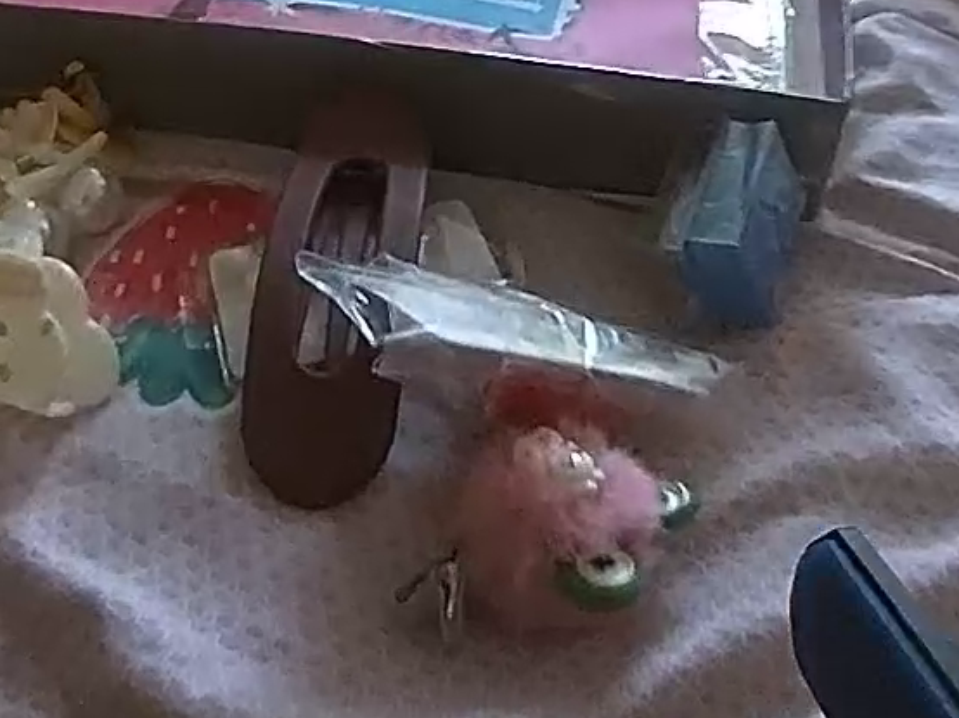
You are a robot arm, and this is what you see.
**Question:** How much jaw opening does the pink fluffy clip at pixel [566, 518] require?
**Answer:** 36 millimetres

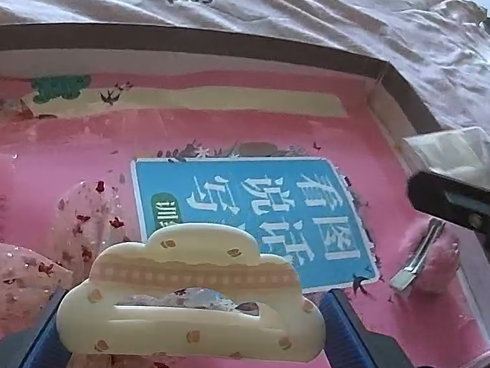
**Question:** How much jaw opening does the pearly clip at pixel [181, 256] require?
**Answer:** 33 millimetres

